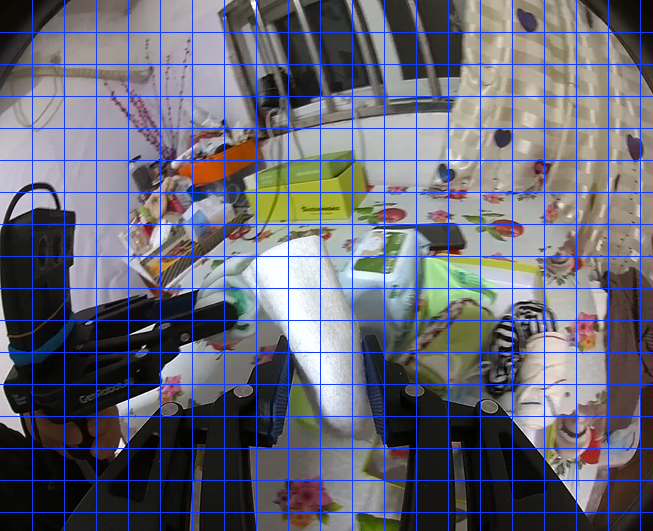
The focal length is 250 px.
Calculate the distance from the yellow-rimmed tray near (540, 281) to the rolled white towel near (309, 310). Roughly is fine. approx 30 centimetres
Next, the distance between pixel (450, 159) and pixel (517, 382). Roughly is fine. My estimate is 48 centimetres.
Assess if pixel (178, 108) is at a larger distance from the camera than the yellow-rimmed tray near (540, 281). Yep
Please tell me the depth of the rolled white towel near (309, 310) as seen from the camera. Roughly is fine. Close to 11 centimetres.
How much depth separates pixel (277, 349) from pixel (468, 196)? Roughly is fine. About 39 centimetres further away.
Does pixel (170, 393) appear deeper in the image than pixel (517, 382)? Yep
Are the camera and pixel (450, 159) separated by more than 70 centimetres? Nope
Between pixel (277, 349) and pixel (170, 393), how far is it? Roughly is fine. ~30 centimetres
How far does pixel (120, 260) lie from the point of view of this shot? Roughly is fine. 91 centimetres.
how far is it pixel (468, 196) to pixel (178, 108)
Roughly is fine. ~104 centimetres
